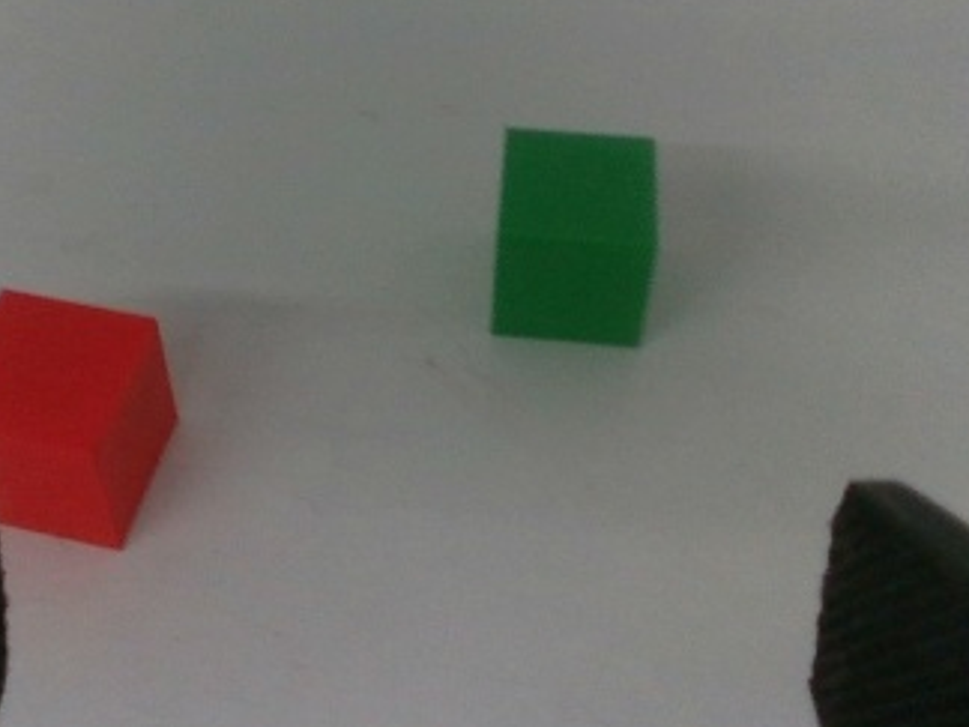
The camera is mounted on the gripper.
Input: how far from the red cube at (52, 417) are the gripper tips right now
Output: ~11.1 inches
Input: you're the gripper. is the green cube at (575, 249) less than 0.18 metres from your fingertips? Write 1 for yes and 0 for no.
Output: 0
